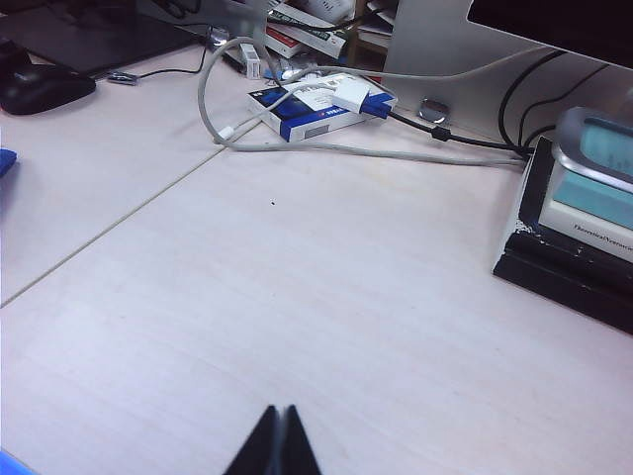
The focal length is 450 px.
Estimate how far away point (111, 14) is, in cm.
70.9
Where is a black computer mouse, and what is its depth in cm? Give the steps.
Pixel: (34, 88)
Opposite edges: (47, 64), (47, 109)
Size in pixels = 109 - 64 = 45 px
Real size ≈ 5.5 cm
Distance = focal length × real size / size in pixels = 450 × 5.5 / 45 = 55.0 cm
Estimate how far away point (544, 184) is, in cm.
47.2
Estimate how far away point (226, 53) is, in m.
0.71
